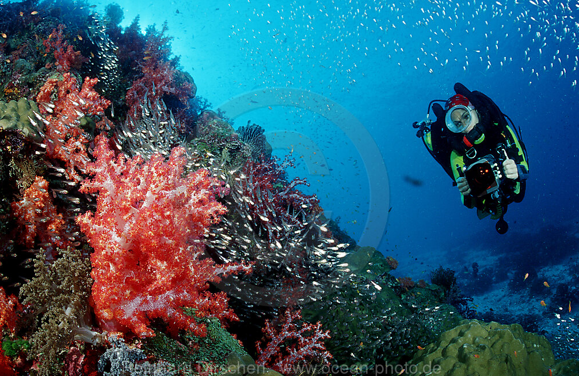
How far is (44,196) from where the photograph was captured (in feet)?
9.96

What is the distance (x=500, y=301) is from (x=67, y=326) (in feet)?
80.2

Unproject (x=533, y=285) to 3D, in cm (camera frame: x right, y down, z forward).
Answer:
(1619, 646, 1993)

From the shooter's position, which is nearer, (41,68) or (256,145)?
(41,68)

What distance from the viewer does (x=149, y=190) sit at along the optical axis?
8.06ft

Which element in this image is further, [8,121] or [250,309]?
[250,309]

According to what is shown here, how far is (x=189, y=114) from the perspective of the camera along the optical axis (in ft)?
24.3

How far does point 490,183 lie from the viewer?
5.25m

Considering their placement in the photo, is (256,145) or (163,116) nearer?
(163,116)

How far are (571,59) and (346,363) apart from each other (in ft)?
254

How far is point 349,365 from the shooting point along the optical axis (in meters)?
4.37

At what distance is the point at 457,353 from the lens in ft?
13.2

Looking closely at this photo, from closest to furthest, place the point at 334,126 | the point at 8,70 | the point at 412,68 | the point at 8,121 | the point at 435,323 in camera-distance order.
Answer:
the point at 8,121 < the point at 8,70 < the point at 435,323 < the point at 412,68 < the point at 334,126

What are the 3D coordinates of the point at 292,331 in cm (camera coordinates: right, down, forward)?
(4, 189, 386)

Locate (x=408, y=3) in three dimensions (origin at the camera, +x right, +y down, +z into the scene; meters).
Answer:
(17.41, -27.06, 43.61)

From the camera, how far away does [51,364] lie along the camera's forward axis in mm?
2088

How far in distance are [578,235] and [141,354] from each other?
4030 centimetres

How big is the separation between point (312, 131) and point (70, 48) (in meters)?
68.2

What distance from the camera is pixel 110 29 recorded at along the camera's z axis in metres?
7.37

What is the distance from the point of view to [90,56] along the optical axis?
636 centimetres

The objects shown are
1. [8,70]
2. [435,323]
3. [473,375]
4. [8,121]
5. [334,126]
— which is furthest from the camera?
[334,126]

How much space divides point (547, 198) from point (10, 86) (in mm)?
105452

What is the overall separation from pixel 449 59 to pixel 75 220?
210ft
